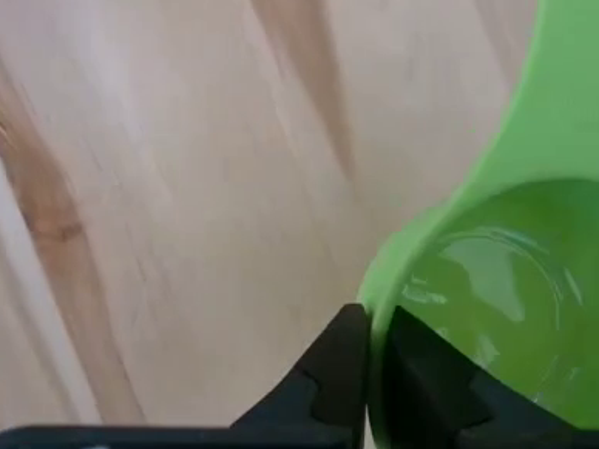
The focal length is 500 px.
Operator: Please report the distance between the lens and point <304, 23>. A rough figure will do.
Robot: 18 cm
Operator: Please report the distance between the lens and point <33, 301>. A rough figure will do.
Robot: 16 cm
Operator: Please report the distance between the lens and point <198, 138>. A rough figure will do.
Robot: 17 cm
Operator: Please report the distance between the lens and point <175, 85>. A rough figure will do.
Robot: 17 cm
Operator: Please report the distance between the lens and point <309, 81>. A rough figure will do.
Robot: 18 cm
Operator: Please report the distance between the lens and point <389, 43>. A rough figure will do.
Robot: 19 cm
